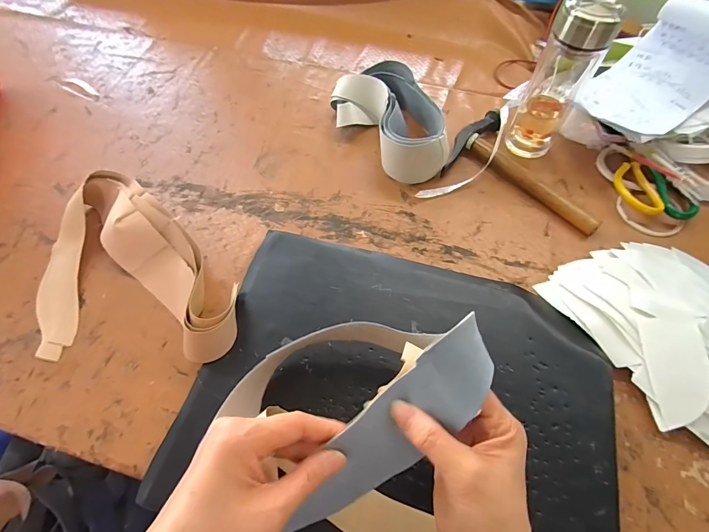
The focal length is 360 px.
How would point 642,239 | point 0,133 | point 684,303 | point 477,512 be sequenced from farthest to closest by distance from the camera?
point 0,133, point 642,239, point 684,303, point 477,512

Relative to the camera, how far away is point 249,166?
546mm

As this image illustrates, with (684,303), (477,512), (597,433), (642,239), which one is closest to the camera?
(477,512)

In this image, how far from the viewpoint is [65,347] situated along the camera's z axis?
0.412 metres

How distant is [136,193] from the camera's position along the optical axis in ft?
1.531

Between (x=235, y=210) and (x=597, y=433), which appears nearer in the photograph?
(x=597, y=433)

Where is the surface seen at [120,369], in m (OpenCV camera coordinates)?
(-0.259, 0.115, 0.399)

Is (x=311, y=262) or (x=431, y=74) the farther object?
(x=431, y=74)

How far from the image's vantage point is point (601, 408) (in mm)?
362

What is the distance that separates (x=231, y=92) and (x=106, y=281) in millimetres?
391

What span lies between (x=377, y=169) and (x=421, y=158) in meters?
0.075

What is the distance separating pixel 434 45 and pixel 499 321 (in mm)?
639

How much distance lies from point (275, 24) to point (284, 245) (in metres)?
0.564

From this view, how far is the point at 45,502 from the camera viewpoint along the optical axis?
2.531 ft

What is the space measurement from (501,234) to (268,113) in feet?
1.396

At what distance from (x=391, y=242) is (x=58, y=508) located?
93.9 centimetres

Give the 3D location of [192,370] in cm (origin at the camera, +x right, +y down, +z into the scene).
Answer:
(-17.8, 11.4, 39.5)

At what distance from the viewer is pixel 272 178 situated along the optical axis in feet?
1.760

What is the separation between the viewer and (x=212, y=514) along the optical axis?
19.4 cm

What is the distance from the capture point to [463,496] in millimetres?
222

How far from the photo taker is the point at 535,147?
1.862 ft

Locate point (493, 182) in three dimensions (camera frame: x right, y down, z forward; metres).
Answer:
(0.203, -0.122, 0.526)

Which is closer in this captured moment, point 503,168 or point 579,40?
point 579,40
